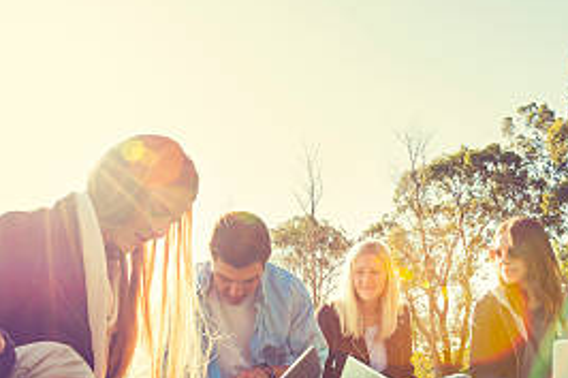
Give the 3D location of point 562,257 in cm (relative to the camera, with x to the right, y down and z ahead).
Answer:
(1014, 251, 2245)

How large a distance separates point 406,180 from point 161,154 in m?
22.7

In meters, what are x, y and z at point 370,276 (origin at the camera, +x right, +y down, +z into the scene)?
(0.82, 0.83, 5.92)

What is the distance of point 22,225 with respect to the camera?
2749mm

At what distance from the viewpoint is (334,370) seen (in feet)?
18.2

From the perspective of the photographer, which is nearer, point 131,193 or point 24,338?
point 24,338

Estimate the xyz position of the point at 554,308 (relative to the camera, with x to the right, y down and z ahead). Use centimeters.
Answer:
(229, 102, 521)

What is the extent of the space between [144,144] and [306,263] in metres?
25.0

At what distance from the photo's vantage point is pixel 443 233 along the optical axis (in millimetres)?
25253

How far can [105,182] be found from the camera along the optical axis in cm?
315

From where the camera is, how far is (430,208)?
25474 millimetres

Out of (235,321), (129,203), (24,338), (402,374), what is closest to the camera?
(24,338)

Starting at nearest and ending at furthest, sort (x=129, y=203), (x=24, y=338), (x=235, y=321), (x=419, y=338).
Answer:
(x=24, y=338) < (x=129, y=203) < (x=235, y=321) < (x=419, y=338)

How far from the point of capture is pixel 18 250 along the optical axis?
8.67ft

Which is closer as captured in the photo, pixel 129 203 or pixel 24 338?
pixel 24 338

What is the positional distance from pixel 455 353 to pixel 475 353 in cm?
1843

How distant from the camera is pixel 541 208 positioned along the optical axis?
25.2 meters

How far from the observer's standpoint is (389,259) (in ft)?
20.0

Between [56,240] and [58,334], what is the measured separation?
1.28 ft

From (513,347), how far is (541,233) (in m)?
1.01

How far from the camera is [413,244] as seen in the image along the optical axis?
992 inches

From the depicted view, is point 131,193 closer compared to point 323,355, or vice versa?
point 131,193

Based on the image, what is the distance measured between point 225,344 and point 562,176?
77.6ft
